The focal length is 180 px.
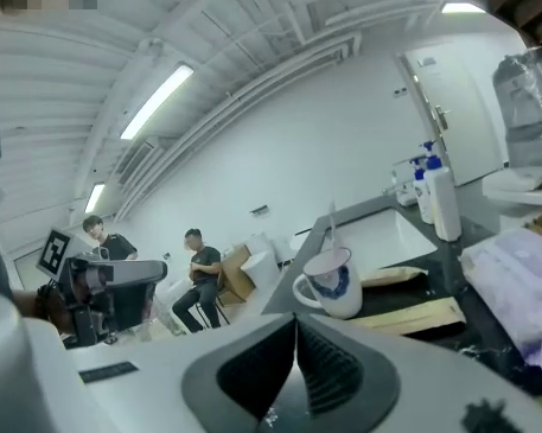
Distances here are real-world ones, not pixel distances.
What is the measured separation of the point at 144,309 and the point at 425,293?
0.415 metres

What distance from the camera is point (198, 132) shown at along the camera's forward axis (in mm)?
2646

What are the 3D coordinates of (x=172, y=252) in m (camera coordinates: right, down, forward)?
(-2.264, 0.787, 3.878)

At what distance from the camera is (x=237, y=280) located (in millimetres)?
2445

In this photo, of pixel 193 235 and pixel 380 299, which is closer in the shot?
pixel 380 299

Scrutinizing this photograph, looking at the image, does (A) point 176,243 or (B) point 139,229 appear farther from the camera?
(B) point 139,229

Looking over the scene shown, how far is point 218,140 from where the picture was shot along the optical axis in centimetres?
289.9

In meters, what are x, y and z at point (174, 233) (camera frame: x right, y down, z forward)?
(-2.080, 0.341, 3.706)

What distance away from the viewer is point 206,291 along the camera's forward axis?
6.251 ft

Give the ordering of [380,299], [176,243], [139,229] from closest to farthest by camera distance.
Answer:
[380,299] < [176,243] < [139,229]

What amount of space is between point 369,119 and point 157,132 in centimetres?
320.4

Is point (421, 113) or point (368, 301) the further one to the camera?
point (421, 113)

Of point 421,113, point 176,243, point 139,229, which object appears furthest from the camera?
point 139,229

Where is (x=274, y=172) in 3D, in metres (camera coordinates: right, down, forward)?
(0.046, -0.666, 2.682)

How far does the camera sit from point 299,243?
7.524ft

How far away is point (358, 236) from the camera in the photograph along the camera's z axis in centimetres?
69.3

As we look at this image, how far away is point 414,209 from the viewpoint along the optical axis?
19.40 inches

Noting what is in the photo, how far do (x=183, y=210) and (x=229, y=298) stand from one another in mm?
2028

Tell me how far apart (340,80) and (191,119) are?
240.0 cm

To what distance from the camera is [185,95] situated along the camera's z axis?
6.990 ft

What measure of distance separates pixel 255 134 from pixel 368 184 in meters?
1.841

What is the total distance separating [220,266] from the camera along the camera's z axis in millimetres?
2224

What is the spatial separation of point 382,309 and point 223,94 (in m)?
3.163
